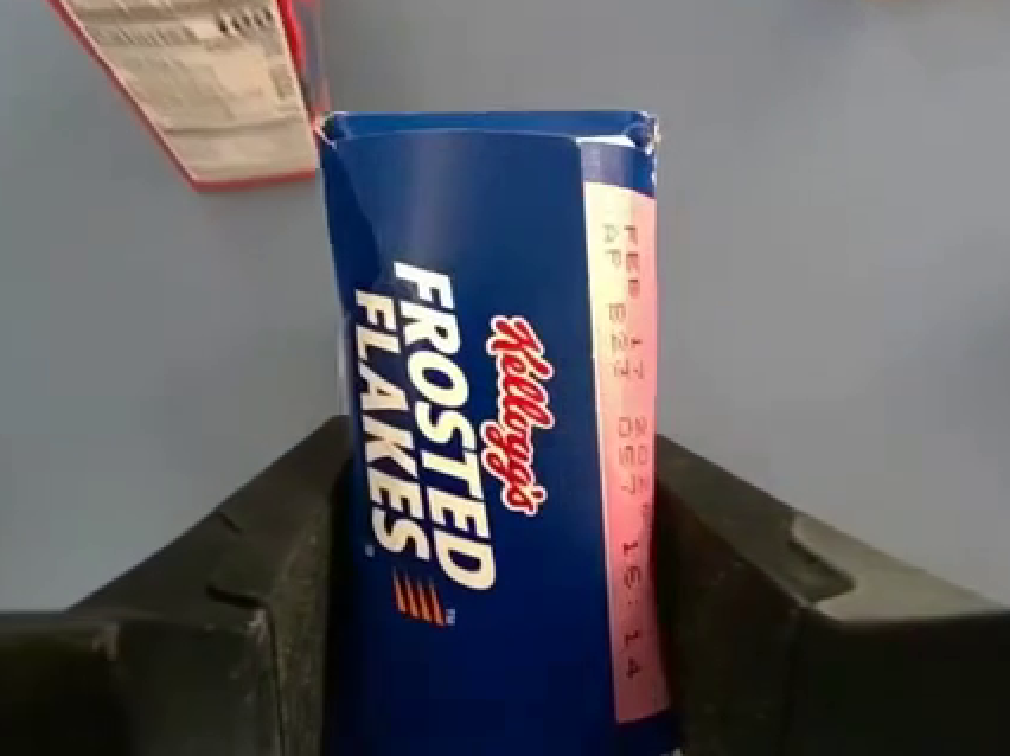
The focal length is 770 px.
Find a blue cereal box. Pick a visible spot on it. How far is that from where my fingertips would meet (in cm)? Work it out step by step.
Where the fingertips would meet: pixel (495, 455), depth ≈ 10.9 cm
Blue cereal box: pixel (489, 207), depth ≈ 7.5 cm
Forward = object depth - fingertip depth = 7.5 - 10.9 = -3.4 cm
Right of the fingertips ≈ -0.4 cm
Down from the fingertips ≈ -3.0 cm
Total distance = √(forward² + right² + down²) = √((-3.4)² + (-0.4)² + (-3.0)²) = 4.6 cm
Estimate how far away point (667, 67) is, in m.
0.23
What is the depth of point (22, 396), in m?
0.22
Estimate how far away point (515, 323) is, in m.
0.07
